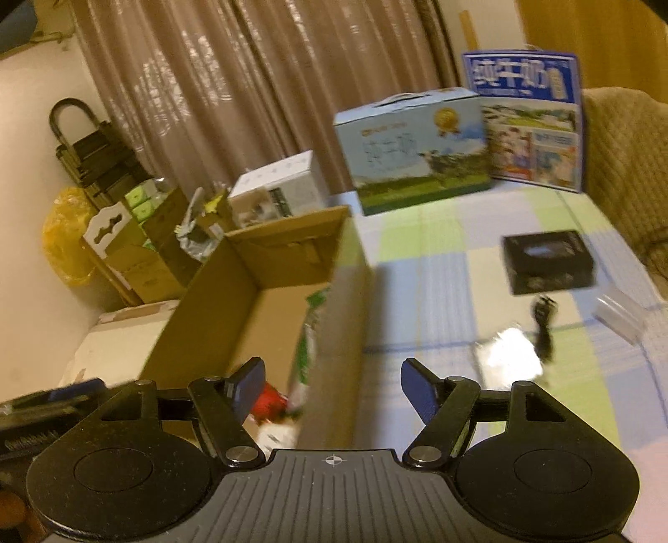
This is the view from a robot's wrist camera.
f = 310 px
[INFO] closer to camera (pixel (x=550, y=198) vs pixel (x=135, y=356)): pixel (x=550, y=198)
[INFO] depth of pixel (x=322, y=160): 147.6 centimeters
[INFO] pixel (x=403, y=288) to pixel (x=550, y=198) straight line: 36.0 centimeters
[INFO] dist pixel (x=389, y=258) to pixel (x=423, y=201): 17.2 centimeters
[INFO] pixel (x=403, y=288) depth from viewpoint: 44.7 centimeters
